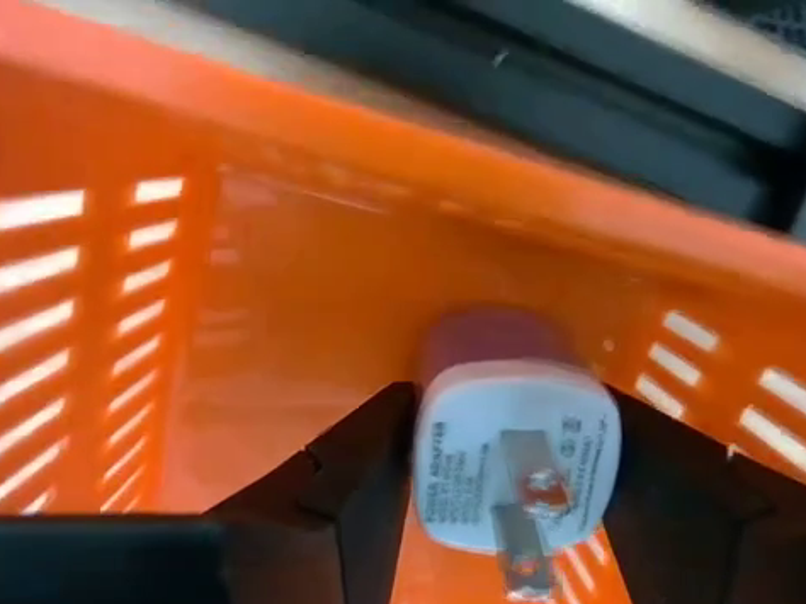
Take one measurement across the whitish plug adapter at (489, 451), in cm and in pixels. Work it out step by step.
Actual size ≈ 3.0 cm
Opposite edges: (416, 444), (615, 464)
Apparent size = √((615 − 416)² + (464 − 444)²) = 200 px
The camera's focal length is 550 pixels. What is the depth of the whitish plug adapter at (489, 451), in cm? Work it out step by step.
Depth = focal length × actual size ÷ apparent size = 550 × 3.0 ÷ 200 = 8.2 cm
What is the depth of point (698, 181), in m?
0.09
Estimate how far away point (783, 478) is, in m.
0.07
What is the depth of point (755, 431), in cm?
9.4
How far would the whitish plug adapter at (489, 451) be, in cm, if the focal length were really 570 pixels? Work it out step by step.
Depth = focal length × actual size ÷ apparent size = 570 × 3.0 ÷ 200 = 8.6 cm
